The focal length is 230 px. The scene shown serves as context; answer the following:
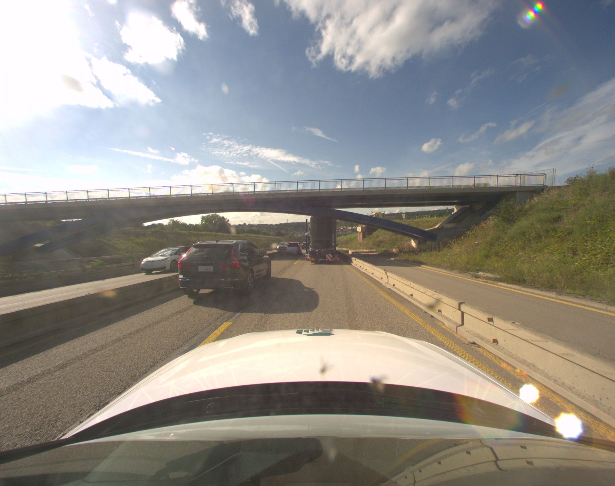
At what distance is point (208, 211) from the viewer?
34.3 m

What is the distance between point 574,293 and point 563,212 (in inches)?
346

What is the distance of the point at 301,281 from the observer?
904 cm

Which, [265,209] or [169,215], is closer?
[265,209]

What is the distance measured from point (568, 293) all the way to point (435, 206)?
107 feet

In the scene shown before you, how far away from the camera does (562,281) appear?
6472mm

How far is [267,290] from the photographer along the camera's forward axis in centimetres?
736

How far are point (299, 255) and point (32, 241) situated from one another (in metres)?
35.5

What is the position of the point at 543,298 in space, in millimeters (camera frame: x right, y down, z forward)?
(5834, 1412, 5797)

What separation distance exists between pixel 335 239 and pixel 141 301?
1484 centimetres

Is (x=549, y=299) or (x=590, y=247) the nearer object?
(x=549, y=299)

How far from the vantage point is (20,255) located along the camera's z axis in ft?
111

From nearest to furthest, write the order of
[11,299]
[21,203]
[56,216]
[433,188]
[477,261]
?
[11,299] → [477,261] → [433,188] → [21,203] → [56,216]

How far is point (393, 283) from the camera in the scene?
728 cm

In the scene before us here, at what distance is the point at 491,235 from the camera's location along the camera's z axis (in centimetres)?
1417

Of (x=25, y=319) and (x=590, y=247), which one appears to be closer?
(x=25, y=319)

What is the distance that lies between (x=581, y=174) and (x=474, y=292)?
13069mm

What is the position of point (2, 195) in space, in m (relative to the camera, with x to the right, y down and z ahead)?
(-36.67, -5.42, 27.31)

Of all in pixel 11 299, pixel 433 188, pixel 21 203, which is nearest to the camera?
pixel 11 299

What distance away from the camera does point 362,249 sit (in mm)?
38150

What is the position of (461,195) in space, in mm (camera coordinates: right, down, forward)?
(18241, -5546, 27989)

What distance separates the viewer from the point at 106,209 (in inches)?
1161

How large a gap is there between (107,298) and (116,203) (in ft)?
94.0
